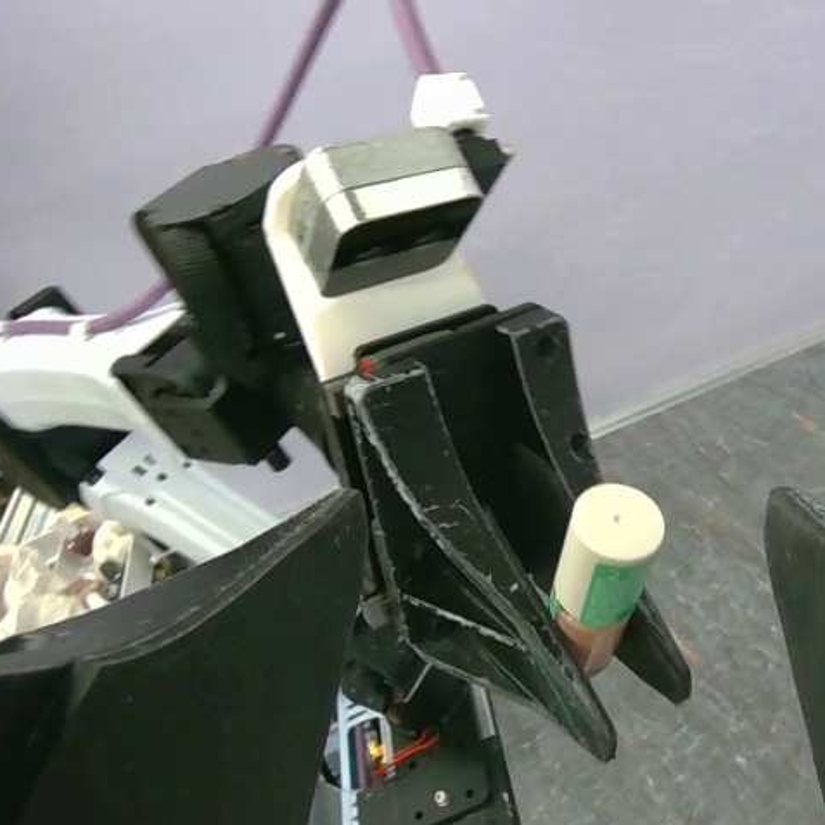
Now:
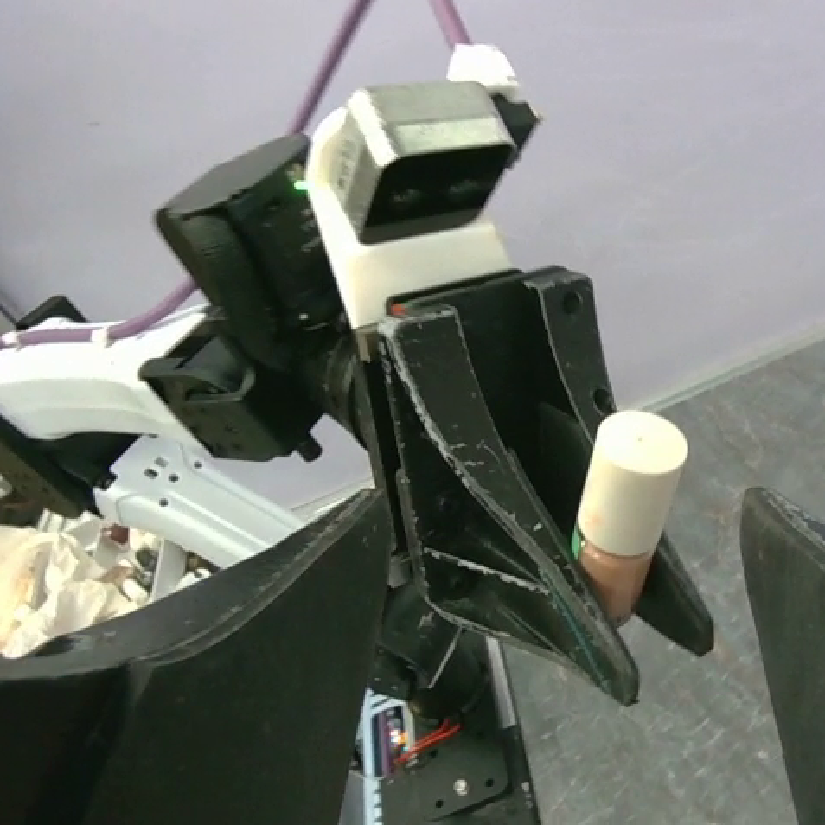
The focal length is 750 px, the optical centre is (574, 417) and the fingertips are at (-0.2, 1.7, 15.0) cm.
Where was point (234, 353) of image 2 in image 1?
[205, 359]
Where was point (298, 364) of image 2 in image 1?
[271, 379]
